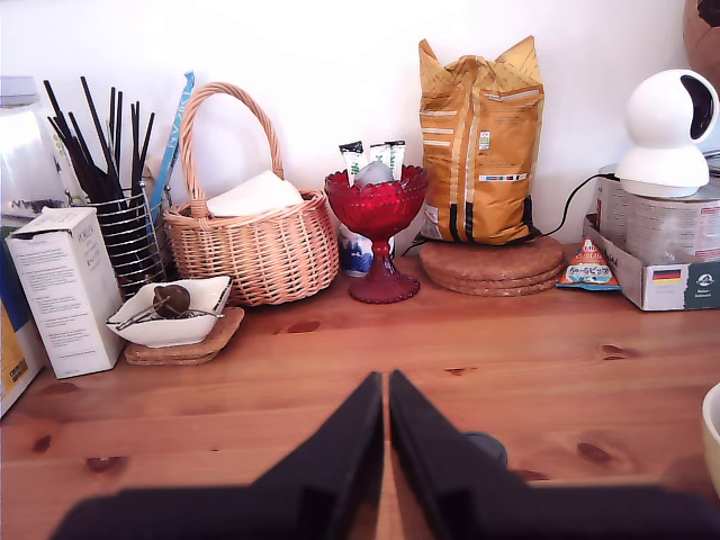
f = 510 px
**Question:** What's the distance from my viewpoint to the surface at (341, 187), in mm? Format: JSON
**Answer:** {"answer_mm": 590}

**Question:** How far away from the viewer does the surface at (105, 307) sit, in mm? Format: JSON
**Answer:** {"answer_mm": 514}

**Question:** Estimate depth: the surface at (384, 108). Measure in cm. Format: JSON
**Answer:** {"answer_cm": 67.3}

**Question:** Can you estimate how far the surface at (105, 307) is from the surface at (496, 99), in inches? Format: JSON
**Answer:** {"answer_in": 18.8}

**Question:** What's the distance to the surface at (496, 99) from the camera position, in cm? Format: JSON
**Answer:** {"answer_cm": 58.4}

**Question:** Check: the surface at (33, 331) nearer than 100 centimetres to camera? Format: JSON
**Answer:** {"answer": true}

